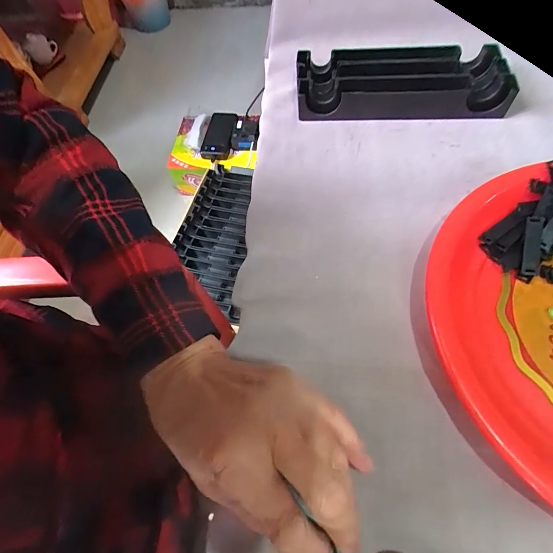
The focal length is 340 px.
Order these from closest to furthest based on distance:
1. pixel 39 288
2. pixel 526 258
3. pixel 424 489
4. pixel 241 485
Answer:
pixel 241 485 → pixel 424 489 → pixel 526 258 → pixel 39 288

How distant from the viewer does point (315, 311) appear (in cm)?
25.5

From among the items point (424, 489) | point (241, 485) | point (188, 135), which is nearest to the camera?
point (241, 485)

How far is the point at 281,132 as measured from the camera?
35.9 cm

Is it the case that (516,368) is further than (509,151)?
No

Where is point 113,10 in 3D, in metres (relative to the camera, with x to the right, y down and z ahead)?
(-0.626, -1.025, 1.325)

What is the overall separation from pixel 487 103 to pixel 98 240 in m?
0.37

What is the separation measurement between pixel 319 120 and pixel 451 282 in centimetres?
21.5

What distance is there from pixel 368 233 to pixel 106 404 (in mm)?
240

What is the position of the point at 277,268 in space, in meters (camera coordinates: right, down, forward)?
(0.001, -0.006, 0.279)

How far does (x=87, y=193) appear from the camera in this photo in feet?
0.76

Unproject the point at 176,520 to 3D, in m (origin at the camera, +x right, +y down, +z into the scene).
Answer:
(-0.077, 0.187, 0.264)

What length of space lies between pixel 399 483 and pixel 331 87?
1.161ft

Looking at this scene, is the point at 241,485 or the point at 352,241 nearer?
the point at 241,485

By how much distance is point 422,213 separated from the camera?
0.29 m

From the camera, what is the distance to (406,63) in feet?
1.10

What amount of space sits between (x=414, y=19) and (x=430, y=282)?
427mm

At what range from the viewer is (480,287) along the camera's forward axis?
250 millimetres

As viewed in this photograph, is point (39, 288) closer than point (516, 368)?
No

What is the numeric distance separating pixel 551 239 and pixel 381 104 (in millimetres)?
189

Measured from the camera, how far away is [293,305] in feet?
0.84

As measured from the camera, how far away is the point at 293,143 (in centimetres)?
35.6

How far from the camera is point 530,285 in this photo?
24.8 centimetres
